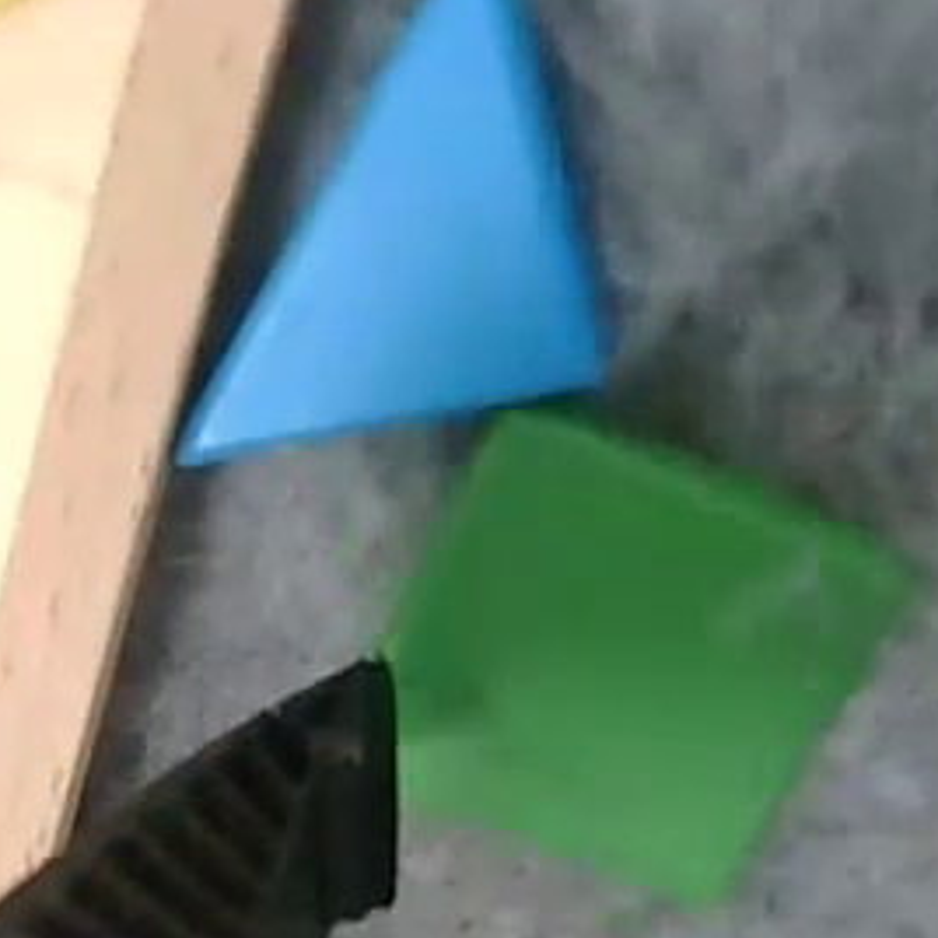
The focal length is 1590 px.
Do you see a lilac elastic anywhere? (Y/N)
N
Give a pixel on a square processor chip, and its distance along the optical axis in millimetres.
Can't see any square processor chip
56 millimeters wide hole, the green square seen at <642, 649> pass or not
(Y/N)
Y
